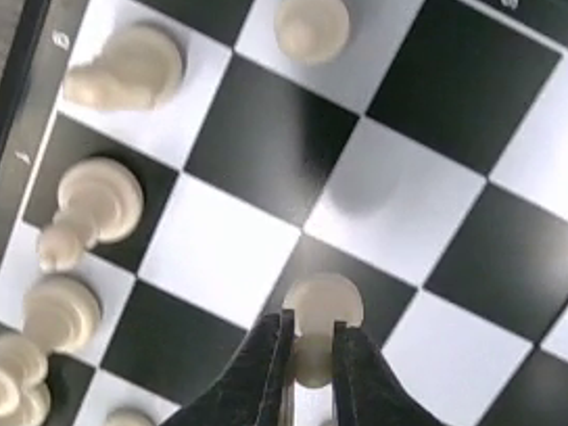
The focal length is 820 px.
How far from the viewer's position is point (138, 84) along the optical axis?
16.2 cm

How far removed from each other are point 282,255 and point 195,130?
0.036 m

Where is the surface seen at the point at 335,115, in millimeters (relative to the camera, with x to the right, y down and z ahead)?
(11, -21, 182)

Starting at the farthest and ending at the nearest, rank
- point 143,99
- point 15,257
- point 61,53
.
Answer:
point 15,257 → point 61,53 → point 143,99

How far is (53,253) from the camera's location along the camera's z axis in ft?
0.550

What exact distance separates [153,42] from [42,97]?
33mm

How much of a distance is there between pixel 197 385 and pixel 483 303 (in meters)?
0.078

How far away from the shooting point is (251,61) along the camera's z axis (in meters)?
0.180

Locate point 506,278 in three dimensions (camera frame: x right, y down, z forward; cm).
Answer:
(5.2, 1.6, 19.0)

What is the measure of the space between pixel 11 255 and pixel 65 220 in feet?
0.142

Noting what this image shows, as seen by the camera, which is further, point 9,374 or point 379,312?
point 379,312

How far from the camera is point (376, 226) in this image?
0.190m

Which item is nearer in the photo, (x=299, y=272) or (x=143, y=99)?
(x=143, y=99)

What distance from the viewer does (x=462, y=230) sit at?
0.614 feet

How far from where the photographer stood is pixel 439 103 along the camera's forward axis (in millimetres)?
177

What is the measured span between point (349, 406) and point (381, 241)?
0.095m

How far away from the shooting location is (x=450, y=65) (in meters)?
0.173

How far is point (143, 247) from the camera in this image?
0.664 feet

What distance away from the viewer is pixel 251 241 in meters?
0.197

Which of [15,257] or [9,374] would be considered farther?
[15,257]

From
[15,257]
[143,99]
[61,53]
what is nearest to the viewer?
[143,99]

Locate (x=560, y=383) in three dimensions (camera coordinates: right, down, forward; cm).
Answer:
(6.9, 4.2, 19.8)
